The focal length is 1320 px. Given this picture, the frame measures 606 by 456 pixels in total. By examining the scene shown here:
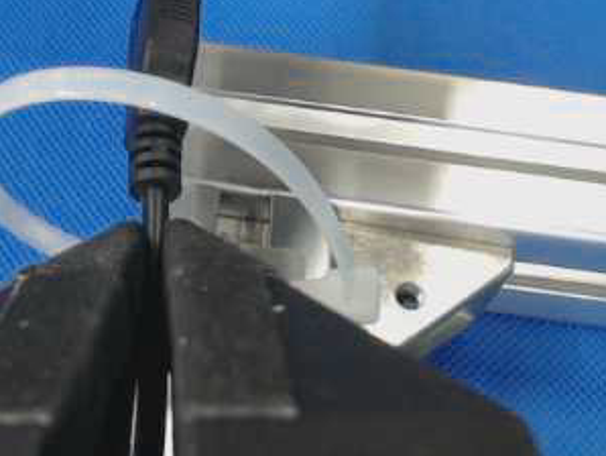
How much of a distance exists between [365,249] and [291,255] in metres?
0.014

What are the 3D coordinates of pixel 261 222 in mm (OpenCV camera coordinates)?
(-6, -1, 201)

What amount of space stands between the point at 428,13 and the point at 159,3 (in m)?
0.094

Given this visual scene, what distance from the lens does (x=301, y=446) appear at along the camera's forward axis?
8.5cm

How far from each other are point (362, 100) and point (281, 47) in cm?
4.1

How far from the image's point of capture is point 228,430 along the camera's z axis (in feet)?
0.283

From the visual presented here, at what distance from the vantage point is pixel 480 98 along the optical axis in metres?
0.214

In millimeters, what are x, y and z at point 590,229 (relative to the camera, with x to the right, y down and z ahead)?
(43, 0, 206)

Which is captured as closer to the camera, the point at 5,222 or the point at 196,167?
the point at 5,222

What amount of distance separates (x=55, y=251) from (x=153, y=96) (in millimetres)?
32

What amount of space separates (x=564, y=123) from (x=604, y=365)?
42mm

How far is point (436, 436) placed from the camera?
87 millimetres

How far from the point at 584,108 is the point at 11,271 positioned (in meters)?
0.097

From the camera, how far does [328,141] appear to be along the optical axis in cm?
20.8

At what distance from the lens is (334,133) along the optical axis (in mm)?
208

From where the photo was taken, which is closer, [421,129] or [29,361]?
[29,361]

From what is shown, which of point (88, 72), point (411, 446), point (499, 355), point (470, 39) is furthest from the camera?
point (470, 39)

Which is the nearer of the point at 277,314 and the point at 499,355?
the point at 277,314

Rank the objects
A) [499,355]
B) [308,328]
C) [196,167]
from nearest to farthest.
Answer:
[308,328] < [196,167] < [499,355]

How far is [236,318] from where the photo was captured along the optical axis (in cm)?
11.3

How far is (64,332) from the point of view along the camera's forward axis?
4.30 inches

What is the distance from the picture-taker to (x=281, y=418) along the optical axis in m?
0.088

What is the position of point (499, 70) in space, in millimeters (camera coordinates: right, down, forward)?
(37, -30, 251)
